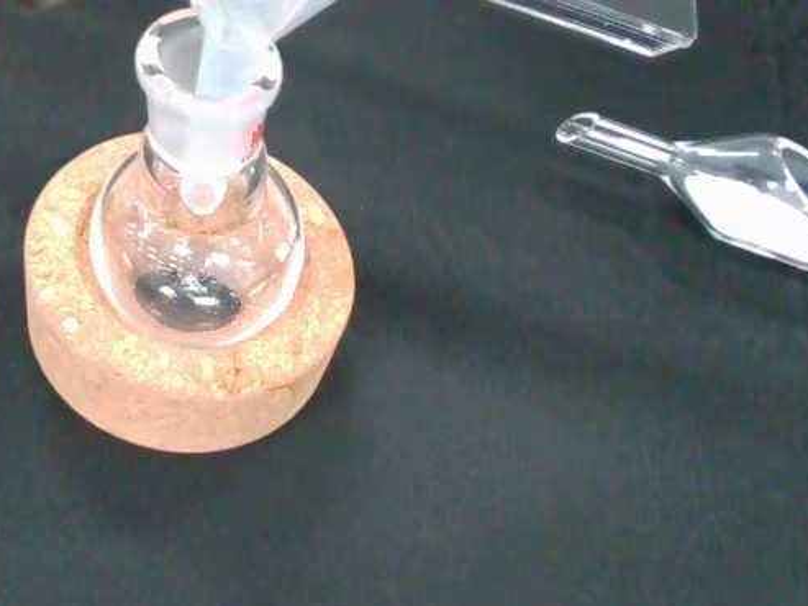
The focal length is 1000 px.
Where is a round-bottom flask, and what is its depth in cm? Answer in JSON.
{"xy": [195, 236], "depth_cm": 22.1}
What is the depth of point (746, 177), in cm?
32.4
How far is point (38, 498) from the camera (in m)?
0.231
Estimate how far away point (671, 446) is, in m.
0.285
